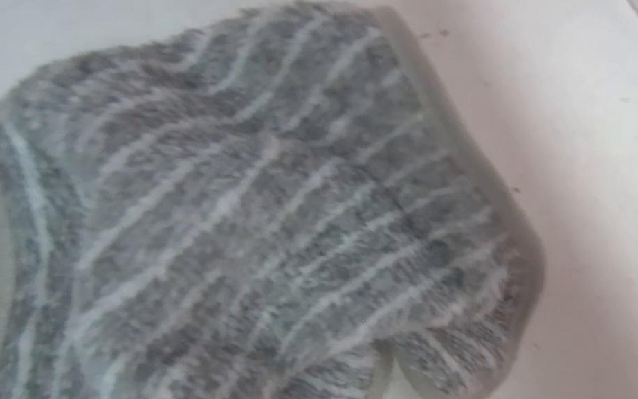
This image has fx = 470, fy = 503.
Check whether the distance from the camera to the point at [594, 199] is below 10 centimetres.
No
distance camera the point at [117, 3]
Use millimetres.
About 182 millimetres
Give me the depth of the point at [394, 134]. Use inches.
About 5.6 inches
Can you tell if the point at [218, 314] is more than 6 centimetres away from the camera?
Yes
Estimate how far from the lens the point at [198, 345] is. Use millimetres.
About 124 millimetres
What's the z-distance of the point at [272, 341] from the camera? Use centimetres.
About 13.9 centimetres
